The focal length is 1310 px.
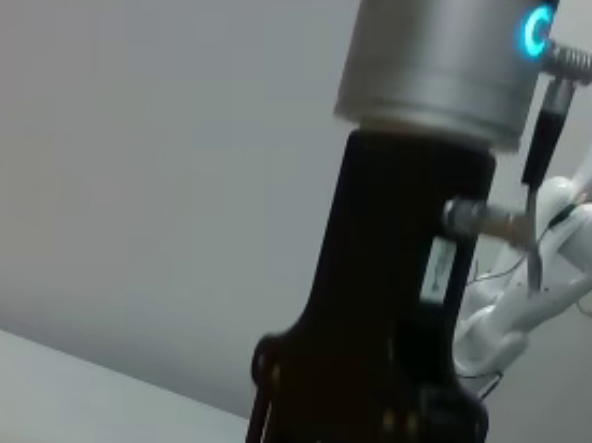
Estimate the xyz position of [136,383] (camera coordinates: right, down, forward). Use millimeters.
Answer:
(-99, 101, 808)

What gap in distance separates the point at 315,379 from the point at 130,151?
45.1 centimetres

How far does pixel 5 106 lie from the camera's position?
84.6cm

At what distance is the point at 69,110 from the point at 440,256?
19.01 inches

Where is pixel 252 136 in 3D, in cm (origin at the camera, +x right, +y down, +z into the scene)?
(-2.7, -5.4, 83.6)

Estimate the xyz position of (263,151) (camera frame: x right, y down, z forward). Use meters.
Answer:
(-0.021, -0.044, 0.837)

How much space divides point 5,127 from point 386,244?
0.496 m

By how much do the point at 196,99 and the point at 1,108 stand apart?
129 millimetres

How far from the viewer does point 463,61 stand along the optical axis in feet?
1.304

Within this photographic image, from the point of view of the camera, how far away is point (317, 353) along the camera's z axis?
41.8cm

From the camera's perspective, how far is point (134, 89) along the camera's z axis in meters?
0.838

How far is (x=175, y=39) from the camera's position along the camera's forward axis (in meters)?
0.831

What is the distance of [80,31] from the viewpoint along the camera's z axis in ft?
2.740

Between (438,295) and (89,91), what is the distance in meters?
0.479

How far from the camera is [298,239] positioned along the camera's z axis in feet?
2.768

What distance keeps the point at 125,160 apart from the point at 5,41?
0.108m

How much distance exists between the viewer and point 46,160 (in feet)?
2.786

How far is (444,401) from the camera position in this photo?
408mm
